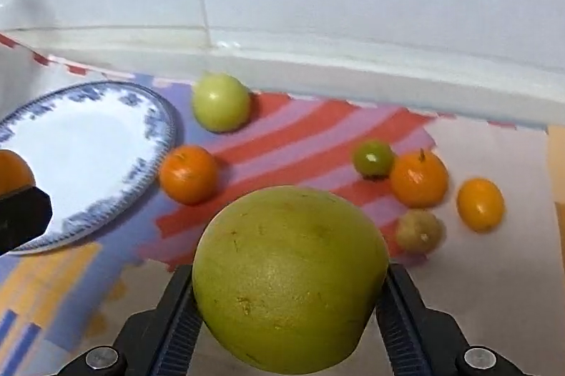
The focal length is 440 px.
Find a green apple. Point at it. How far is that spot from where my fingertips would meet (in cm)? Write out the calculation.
Where the fingertips would meet: pixel (293, 276), depth ≈ 12.9 cm
Green apple: pixel (221, 100), depth ≈ 34.6 cm
Ahead = object depth − fingertip depth = 34.6 − 12.9 = 21.7 cm
Right of the fingertips ≈ -5.5 cm
Down from the fingertips ≈ -8.0 cm
Total distance = √(ahead² + right² + down²) = √(21.7² + (-5.5)² + (-8.0)²) = 23.8 cm
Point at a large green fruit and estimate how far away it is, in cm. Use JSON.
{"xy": [289, 268], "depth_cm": 9.4}
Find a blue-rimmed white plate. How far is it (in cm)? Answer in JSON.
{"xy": [94, 145], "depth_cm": 36.2}
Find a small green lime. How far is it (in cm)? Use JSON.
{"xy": [372, 158], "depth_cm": 30.3}
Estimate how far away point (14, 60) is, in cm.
39.0
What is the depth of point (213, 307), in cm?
9.9
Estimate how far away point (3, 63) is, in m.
0.380
